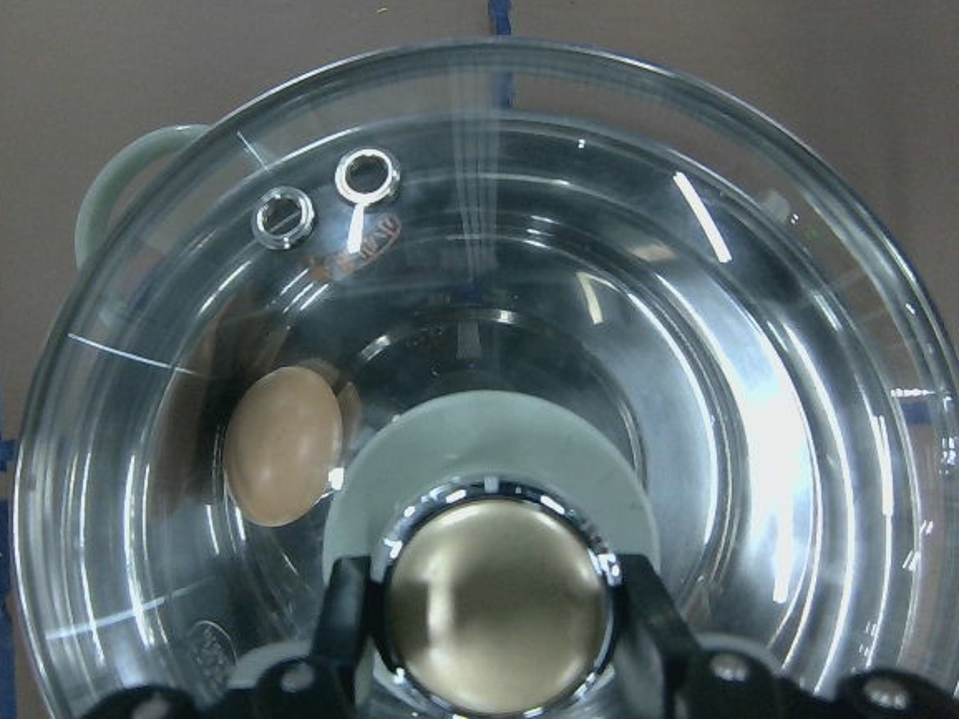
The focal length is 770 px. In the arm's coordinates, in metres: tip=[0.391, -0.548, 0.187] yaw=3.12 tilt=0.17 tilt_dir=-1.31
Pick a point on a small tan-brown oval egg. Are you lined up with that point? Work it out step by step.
Small tan-brown oval egg: at (286, 427)
Going straight down, the gripper lands at: (489, 604)
Error right in the picture ≈ -0.069 m
Error up in the picture ≈ 0.029 m
Picture right, in the arm's axes = (cos(yaw), sin(yaw)) = (cos(3.12), sin(3.12)) = (-1.000, 0.022)
Picture up, in the arm's axes = (-sin(yaw), cos(yaw)) = (-0.022, -1.000)
Move = error right · picture right + error up · picture up = -0.069 · (-1.000, 0.022) + 0.029 · (-0.022, -1.000) = (0.068, -0.031) m
Target = tip + move = (0.391, -0.548) + (0.068, -0.031) = (0.459, -0.579) m
Distance to move = √(0.068² + (-0.031)²) = 0.075 m
Lined up (within 0.02 m)? 0.075 ≥ 0.02, so no
